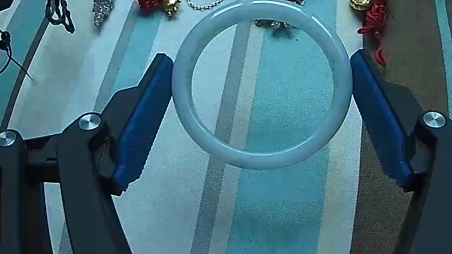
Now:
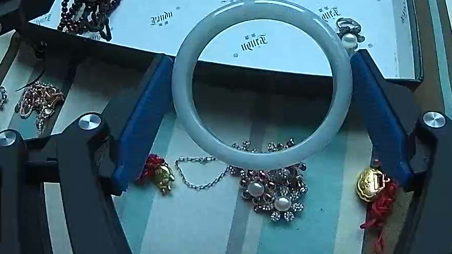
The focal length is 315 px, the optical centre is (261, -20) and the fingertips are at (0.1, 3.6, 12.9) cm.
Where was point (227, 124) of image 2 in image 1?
out of view
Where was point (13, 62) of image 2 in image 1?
out of view
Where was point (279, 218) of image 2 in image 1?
[279, 27]
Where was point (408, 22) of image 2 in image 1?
out of view
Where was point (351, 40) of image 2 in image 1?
out of view
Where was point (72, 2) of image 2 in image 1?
out of view
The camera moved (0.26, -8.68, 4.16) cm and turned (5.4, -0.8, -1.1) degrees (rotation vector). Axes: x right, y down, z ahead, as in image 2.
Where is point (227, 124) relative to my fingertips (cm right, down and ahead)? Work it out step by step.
Match in image 1: out of view, so can't triangulate
Depth by eye ≈ 18.2 cm
Right of the camera ≈ -2.1 cm
Down from the camera ≈ 9.1 cm
From the fingertips = (right, down, depth) - fingertips = (-2.1, 9.1, 18.2) - (0.1, 3.6, 12.9) = (-2.2, 5.5, 5.3) cm
Between the fingers? no
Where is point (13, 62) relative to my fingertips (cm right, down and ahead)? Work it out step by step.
Match in image 1: out of view, so can't triangulate
Depth by eye ≈ 21.5 cm
Right of the camera ≈ -22.9 cm
Down from the camera ≈ 7.6 cm
From the fingertips = (right, down, depth) - fingertips = (-22.9, 7.6, 21.5) - (0.1, 3.6, 12.9) = (-23.0, 4.0, 8.6) cm
Between the fingers? no
